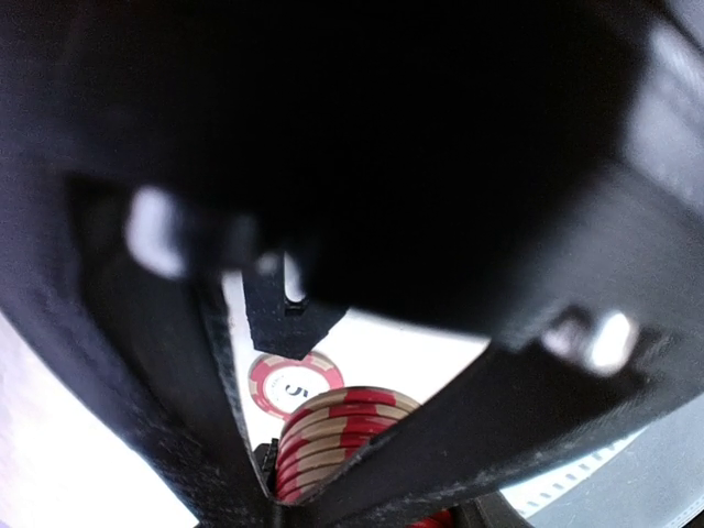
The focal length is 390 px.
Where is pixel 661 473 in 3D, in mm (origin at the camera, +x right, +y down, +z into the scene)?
(277, 188, 235)

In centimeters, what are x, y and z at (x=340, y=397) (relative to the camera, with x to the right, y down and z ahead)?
(-0.3, 3.0, 8.4)

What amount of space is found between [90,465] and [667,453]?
1.403 feet

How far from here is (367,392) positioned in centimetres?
8.6

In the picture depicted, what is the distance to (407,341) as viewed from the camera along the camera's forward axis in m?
0.149

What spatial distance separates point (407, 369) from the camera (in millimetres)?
155

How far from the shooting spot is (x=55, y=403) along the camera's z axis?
6.25 inches

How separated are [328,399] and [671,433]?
0.299 metres

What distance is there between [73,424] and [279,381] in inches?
5.29

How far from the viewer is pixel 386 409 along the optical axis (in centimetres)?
8.2

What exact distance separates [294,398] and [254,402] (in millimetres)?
18

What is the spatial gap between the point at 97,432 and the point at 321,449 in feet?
0.570

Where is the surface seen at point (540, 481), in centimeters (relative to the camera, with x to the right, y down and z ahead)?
(11.8, 13.6, 19.9)

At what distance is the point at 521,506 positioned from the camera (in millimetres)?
213

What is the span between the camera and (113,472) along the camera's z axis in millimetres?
184

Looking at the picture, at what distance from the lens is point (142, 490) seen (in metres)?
0.191

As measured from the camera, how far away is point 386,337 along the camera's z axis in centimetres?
14.8
